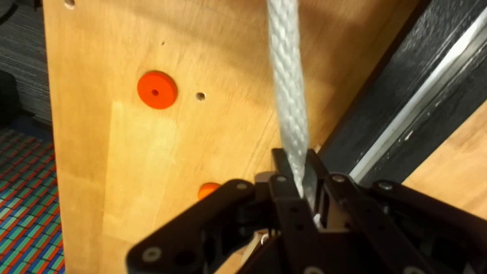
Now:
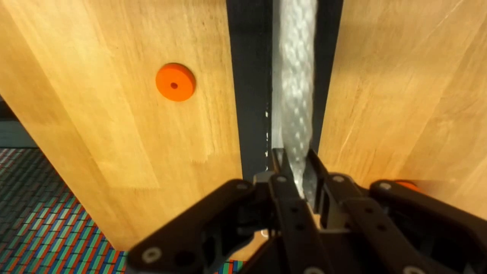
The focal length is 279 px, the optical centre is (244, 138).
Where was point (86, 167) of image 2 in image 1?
[91, 214]
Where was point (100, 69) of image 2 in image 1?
[157, 166]
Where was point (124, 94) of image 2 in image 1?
[165, 184]
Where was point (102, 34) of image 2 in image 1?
[176, 150]
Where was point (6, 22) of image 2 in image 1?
[103, 115]
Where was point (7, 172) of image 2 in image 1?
out of view
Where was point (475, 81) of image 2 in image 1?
hidden
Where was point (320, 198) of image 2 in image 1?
on the gripper
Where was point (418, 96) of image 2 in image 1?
hidden
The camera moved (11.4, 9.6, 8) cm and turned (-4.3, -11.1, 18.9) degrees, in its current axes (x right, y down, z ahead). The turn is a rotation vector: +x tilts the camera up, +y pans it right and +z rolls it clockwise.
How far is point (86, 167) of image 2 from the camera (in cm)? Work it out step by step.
Same point in image 1: (91, 214)
Lens distortion: small
Without the rotation = (91, 214) rotated by (4.3, 11.1, -18.9) degrees = (182, 220)
Shift in x = 182 - 86 = 96 px
Pixels from centre = 182 - 244 = -62 px
Depth = (focal length · move right - pixels from centre · move ahead) / shift = (279 · 11.4 - (-62) · 8) / 96 = (3180.6 - (-496)) / 96 = 3676.6 / 96 = 38.3 cm
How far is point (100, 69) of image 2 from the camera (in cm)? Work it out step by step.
Same point in image 1: (157, 166)
Lens distortion: small
Without the rotation = (157, 166) rotated by (4.3, 11.1, -18.9) degrees = (223, 161)
Shift in x = 223 - 100 = 123 px
Pixels from centre = 223 - 244 = -21 px
Depth = (focal length · move right - pixels from centre · move ahead) / shift = (279 · 11.4 - (-21) · 8) / 123 = (3180.6 - (-168)) / 123 = 3348.6 / 123 = 27.2 cm
